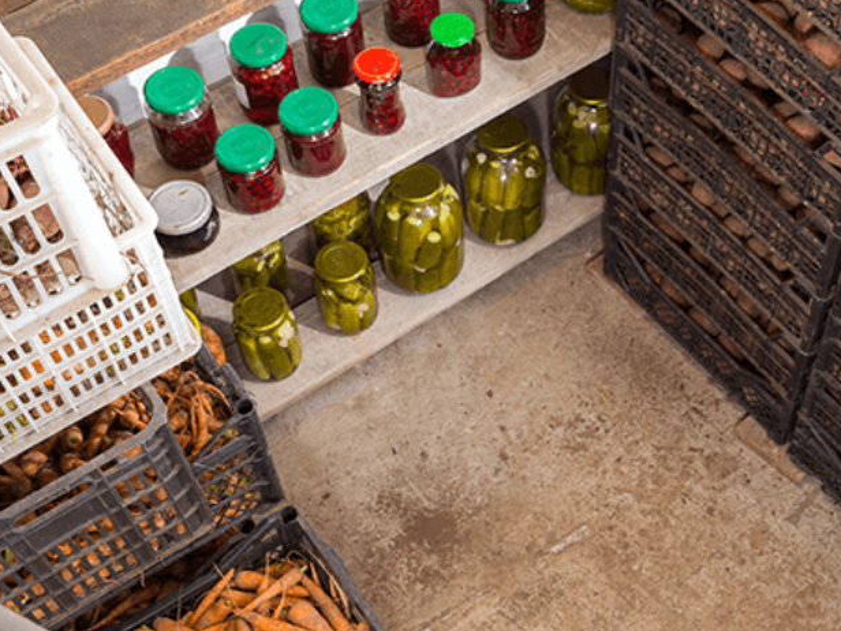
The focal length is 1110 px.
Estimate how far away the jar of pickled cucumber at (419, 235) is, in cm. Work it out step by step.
Opposite edges: (421, 161), (420, 293)
Physical size ≈ 34.5 cm
Size in pixels = sqrt((421 - 420)^2 + (293 - 161)^2) = 132 px
Distance from the camera = focal length * physical size / size in pixels = 1110 * 34.5 / 132 = 290.1 cm
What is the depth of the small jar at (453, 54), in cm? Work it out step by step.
Opposite edges: (453, 12), (453, 96)
Physical size ≈ 19.7 cm
Size in pixels = 96 - 12 = 84 px
Distance from the camera = focal length * physical size / size in pixels = 1110 * 19.7 / 84 = 260.3 cm
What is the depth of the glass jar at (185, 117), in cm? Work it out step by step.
Opposite edges: (166, 66), (198, 169)
Physical size ≈ 23.3 cm
Size in pixels = sqrt((198 - 166)^2 + (169 - 66)^2) = 108 px
Distance from the camera = focal length * physical size / size in pixels = 1110 * 23.3 / 108 = 239.5 cm
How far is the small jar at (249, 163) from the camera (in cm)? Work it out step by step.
Opposite edges: (239, 124), (262, 212)
Physical size ≈ 19.6 cm
Size in pixels = sqrt((262 - 239)^2 + (212 - 124)^2) = 91 px
Distance from the camera = focal length * physical size / size in pixels = 1110 * 19.6 / 91 = 239.1 cm
